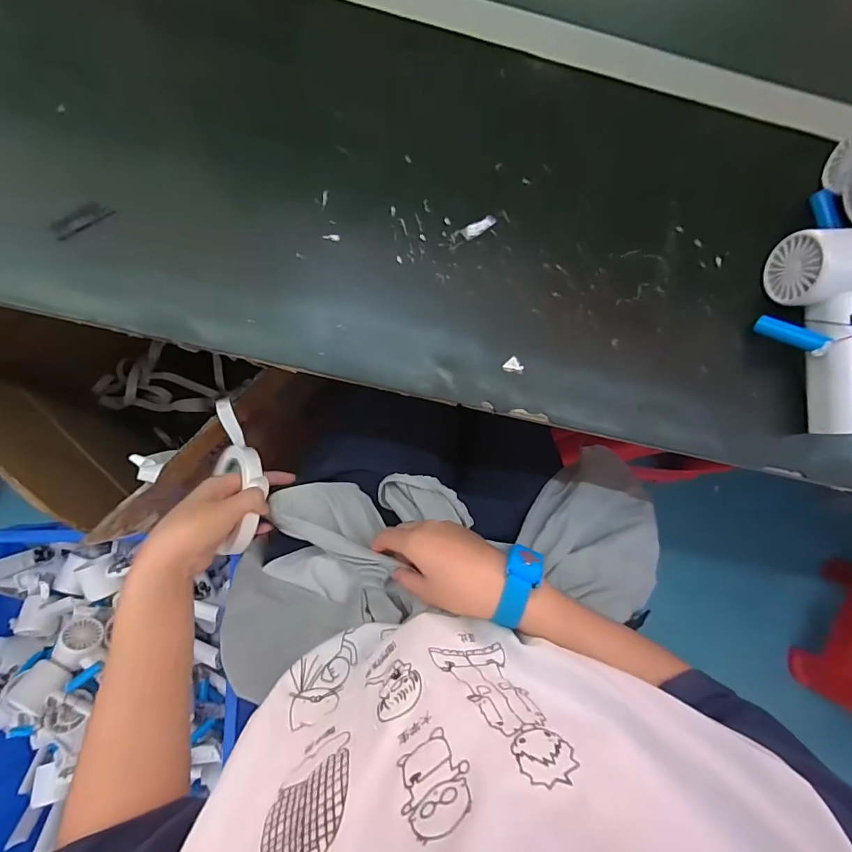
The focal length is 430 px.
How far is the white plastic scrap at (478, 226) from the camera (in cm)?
34.3
